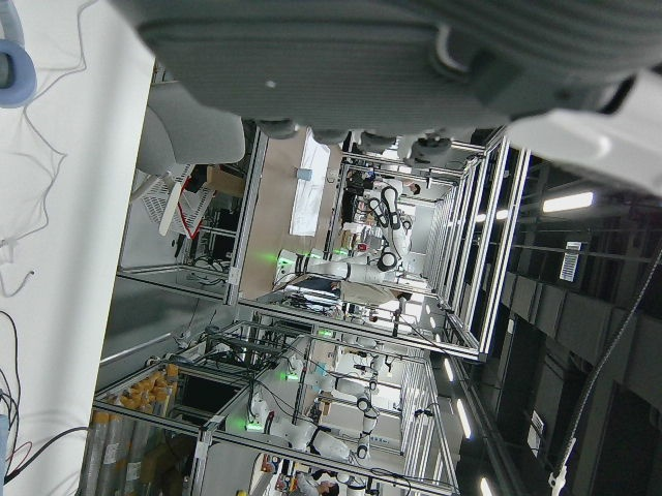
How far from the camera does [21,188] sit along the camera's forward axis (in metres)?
0.893

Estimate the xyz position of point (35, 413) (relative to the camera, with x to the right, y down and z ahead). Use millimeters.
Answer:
(-610, 345, 978)

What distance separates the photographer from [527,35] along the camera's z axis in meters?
0.081

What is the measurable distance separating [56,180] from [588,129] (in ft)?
3.381

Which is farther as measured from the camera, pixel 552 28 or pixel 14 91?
pixel 14 91

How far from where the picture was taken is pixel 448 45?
92 mm

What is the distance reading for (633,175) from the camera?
0.115 m

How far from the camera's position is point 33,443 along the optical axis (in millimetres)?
983

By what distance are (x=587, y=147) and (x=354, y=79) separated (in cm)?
5.6

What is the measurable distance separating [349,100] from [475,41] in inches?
1.25

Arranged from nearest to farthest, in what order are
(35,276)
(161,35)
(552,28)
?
(552,28) → (161,35) → (35,276)

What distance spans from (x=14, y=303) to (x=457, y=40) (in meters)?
1.058

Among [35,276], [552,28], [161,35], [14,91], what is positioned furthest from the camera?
[35,276]

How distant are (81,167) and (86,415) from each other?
54.8 cm

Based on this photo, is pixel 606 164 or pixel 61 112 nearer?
pixel 606 164

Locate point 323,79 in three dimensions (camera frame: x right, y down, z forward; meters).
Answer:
(-0.002, -0.037, 0.105)

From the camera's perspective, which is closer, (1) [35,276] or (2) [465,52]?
(2) [465,52]

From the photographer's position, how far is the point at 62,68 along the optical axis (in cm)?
90.7

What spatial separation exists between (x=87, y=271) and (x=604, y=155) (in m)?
1.078

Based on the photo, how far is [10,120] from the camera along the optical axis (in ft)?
2.797

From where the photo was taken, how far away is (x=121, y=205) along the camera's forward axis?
105.5 cm

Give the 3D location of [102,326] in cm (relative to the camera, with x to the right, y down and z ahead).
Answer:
(-51.1, 17.8, 106.4)

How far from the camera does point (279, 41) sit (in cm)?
9.6
